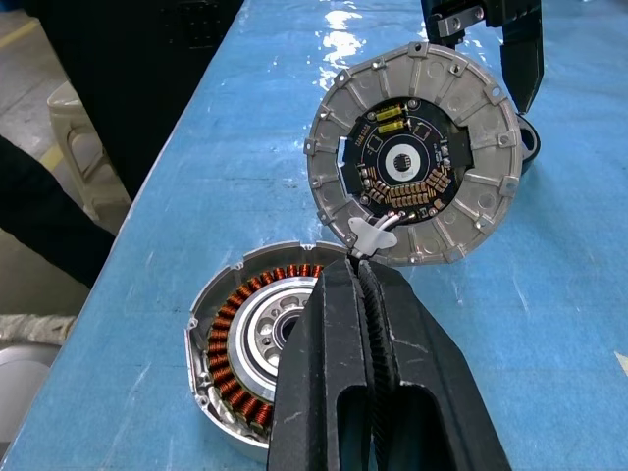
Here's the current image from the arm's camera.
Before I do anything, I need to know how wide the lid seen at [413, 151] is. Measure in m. 0.091 meters
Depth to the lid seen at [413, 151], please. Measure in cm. 16.3 centimeters
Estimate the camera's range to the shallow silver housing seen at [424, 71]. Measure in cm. 15.1 centimeters
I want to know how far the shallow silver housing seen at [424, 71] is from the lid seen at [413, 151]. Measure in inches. 1.2 inches
